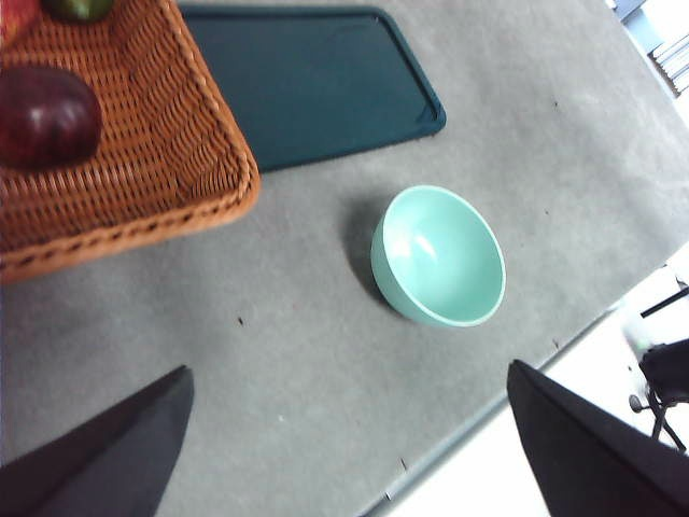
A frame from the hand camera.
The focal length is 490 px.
Depth check: is the point at column 236, row 305 in front of the point at column 635, row 205 from the camera's point of view? yes
How much distance separates the camera from the empty teal bowl at column 439, row 255? ~45.0 cm
What distance separates the dark flat tray at column 312, row 81 from the camera? ~46.6 cm
What distance is the plum at column 43, row 113 from the camera at? ~26.7 cm
Distance of the point at column 405, row 85 from the lens? ~53.0 cm
